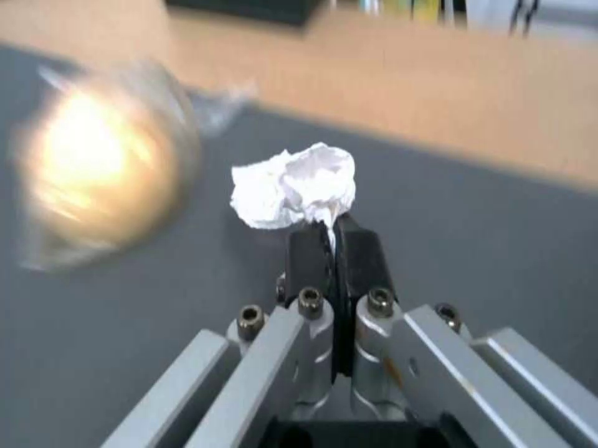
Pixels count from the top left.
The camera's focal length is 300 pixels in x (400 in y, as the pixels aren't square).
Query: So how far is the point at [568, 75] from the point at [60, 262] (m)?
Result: 0.424 meters.
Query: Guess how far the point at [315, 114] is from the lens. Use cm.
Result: 24.2 centimeters.
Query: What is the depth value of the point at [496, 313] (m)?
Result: 0.145 meters.
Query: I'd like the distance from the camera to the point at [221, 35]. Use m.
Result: 0.336 meters.
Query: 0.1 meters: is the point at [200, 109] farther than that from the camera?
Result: Yes.
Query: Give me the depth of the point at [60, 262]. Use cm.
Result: 16.0 centimeters.
